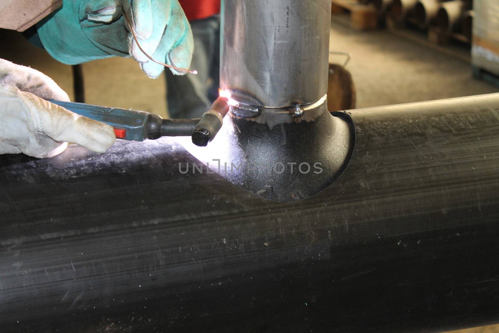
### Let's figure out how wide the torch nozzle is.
roughly 2.3 cm

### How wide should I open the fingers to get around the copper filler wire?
roughly 0.3 cm

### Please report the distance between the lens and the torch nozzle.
roughly 79.1 cm

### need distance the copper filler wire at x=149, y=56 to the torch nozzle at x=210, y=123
roughly 13.1 cm

